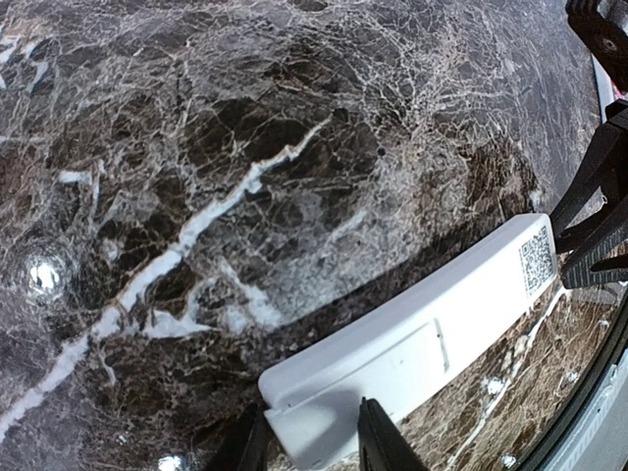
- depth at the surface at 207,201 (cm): 10
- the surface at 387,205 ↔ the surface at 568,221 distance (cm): 10
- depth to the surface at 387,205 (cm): 12
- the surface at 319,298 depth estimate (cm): 11
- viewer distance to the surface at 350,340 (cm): 10
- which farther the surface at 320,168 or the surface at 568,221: surface at 568,221
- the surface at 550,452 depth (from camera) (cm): 19
